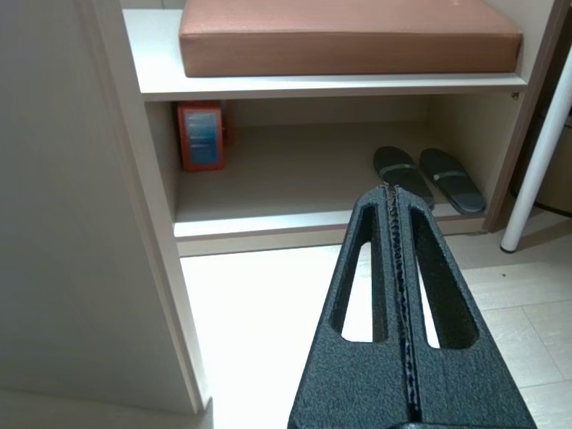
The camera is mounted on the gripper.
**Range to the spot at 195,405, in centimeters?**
Roughly 83.6 cm.

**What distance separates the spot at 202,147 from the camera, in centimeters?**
Roughly 127.5 cm from the viewpoint.

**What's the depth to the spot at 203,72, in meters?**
It's 0.928 m away.

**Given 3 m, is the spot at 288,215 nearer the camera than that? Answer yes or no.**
yes

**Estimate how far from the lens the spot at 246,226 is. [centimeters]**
About 116.2 cm from the camera.

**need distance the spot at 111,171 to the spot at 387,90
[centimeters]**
About 59.9 cm apart.

